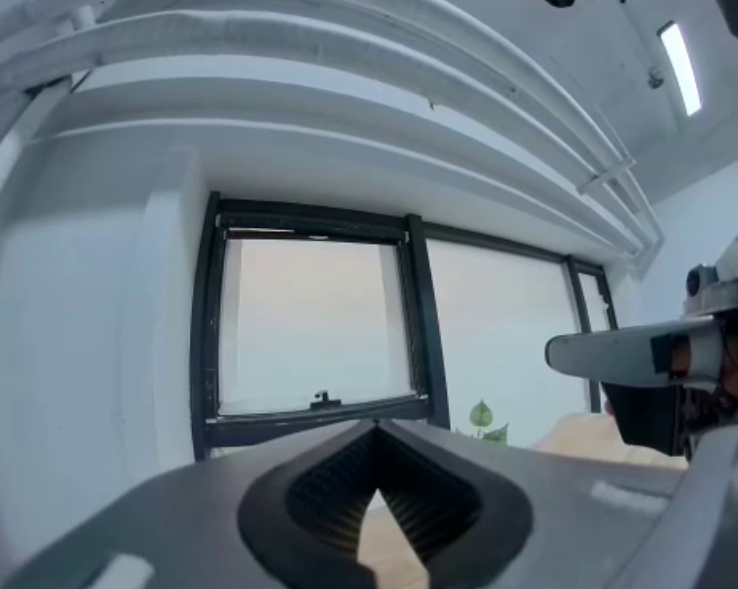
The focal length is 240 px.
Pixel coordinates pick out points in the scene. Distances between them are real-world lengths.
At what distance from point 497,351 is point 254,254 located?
124.8 centimetres

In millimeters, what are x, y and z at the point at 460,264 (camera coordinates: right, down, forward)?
(489, -163, 1231)

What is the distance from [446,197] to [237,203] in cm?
88.2

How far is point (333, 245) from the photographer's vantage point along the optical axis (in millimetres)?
1022

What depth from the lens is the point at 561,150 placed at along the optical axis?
90.0cm

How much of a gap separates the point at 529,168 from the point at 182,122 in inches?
62.63

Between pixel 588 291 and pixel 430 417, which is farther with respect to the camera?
pixel 588 291

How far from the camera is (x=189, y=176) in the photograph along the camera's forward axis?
58.6 centimetres

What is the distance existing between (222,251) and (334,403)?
0.698 meters

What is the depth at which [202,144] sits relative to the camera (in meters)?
0.613

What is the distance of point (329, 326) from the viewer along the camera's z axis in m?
0.927

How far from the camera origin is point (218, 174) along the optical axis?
2.433 ft

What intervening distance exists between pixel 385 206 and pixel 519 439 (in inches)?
55.58

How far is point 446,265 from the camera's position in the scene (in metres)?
1.188

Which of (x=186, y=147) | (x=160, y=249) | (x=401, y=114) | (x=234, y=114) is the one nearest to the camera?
(x=160, y=249)

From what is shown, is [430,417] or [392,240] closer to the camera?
[430,417]

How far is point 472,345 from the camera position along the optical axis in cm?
110.6

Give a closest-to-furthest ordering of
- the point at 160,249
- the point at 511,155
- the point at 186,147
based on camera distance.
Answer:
the point at 160,249 → the point at 186,147 → the point at 511,155

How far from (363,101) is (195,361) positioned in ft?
3.481

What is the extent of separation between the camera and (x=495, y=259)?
53.71 inches

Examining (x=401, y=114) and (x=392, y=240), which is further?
(x=392, y=240)

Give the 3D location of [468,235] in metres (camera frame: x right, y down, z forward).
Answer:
(0.563, -0.336, 1.283)

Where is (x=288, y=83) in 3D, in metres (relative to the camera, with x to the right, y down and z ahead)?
(-0.274, -0.717, 0.645)
